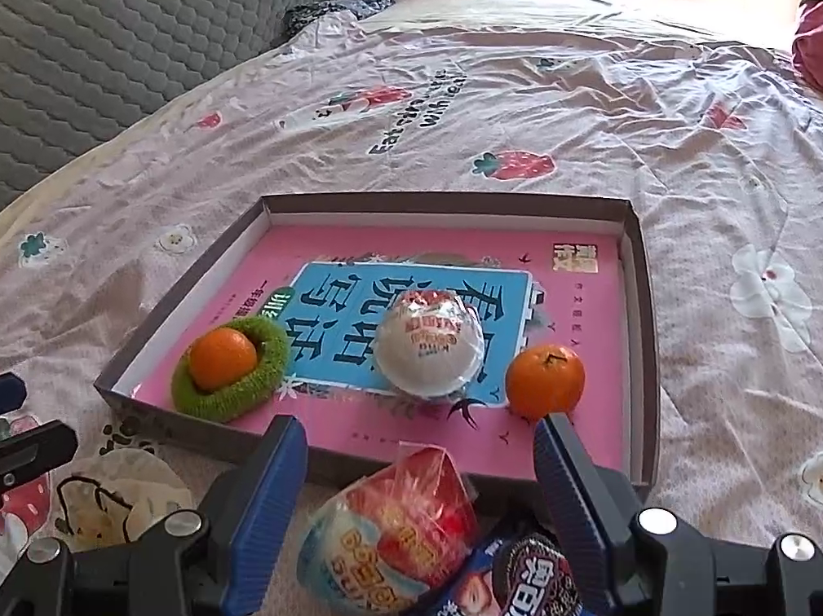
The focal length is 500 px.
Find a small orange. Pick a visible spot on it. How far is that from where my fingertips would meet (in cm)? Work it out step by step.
Where the fingertips would meet: pixel (427, 433), depth: about 12.9 cm
Small orange: pixel (543, 378), depth: about 22.2 cm
Forward = object depth - fingertip depth = 22.2 - 12.9 = 9.3 cm
Right of the fingertips: about 5.4 cm
Down from the fingertips: about 0.1 cm
Distance = sqrt(forward^2 + right^2 + down^2) = sqrt(9.3^2 + 5.4^2 + 0.1^2) = 10.8 cm
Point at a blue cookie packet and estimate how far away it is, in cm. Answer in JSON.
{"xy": [511, 613], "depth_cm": 14.8}
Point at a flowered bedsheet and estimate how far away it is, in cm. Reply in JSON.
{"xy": [816, 403], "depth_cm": 21.3}
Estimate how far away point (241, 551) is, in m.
0.07
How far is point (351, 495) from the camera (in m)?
0.17
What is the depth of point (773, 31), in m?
0.94
